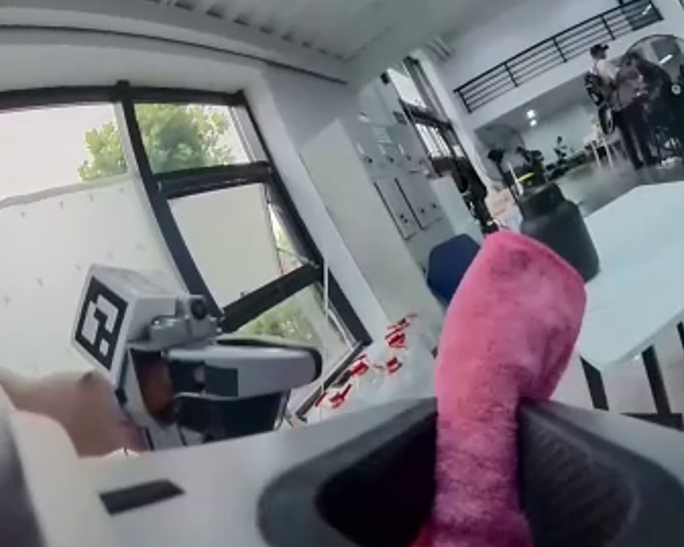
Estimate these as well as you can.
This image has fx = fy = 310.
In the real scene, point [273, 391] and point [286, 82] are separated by 2.72 m, point to point.
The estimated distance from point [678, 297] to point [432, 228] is 2.11 m.
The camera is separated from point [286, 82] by 2.38 m.
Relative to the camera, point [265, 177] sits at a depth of 2.37 m.
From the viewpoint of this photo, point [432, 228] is 2.31 m away.
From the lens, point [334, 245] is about 2.30 m away.
